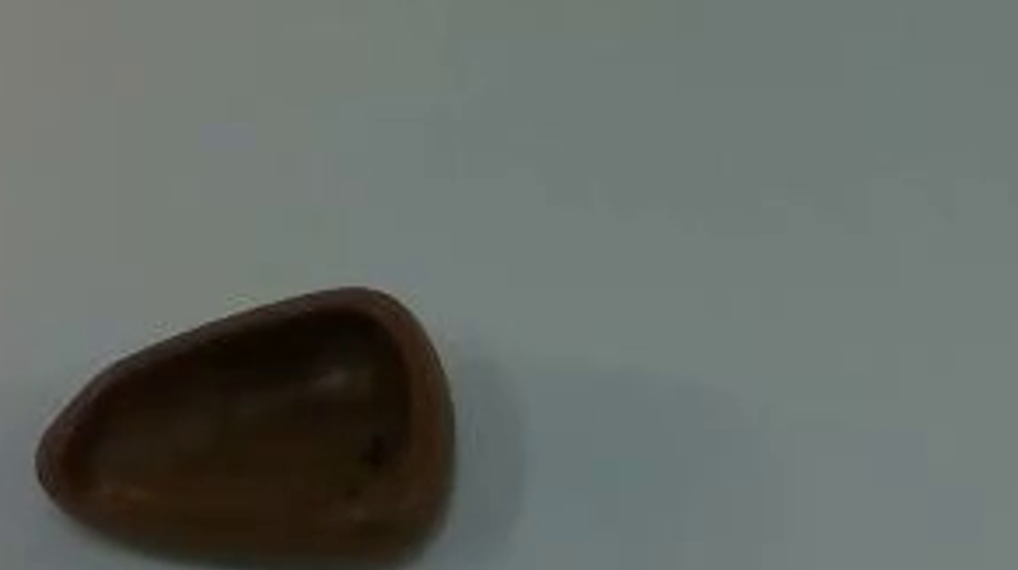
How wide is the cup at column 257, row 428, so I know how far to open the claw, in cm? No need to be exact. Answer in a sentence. The real width of the cup at column 257, row 428 is roughly 6cm.
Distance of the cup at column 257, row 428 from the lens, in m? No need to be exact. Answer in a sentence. The camera is separated from the cup at column 257, row 428 by 0.50m.
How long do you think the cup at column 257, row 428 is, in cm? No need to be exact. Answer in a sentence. The longest visible dimension of the cup at column 257, row 428 is 9cm.
